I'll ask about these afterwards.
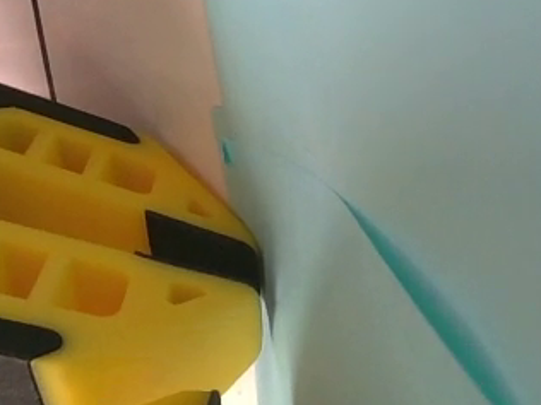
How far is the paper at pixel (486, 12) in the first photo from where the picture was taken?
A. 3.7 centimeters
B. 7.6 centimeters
B
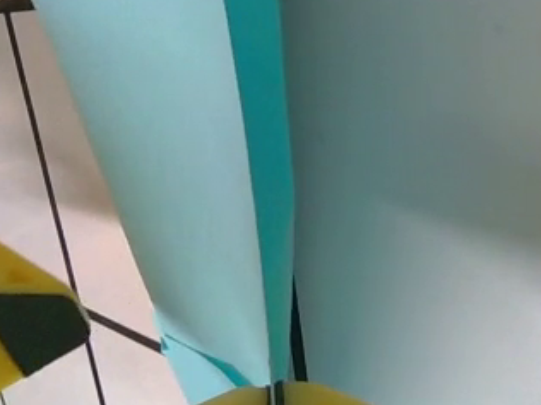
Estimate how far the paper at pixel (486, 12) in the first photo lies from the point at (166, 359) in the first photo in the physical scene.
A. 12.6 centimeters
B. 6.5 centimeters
B
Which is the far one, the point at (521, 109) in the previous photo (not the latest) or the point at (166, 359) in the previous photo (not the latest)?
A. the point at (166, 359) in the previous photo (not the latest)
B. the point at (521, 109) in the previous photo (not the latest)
A
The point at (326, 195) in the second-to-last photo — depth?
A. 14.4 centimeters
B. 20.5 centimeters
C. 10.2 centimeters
C
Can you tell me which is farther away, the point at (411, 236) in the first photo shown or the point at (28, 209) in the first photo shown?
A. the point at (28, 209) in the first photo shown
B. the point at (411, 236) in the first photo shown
A
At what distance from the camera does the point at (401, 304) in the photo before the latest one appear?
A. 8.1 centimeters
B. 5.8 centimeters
A
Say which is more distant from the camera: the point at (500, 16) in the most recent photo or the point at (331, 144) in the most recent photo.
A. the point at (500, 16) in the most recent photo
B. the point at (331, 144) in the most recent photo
B
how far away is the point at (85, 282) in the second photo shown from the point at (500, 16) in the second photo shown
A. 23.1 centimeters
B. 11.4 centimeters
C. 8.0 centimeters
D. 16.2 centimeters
D
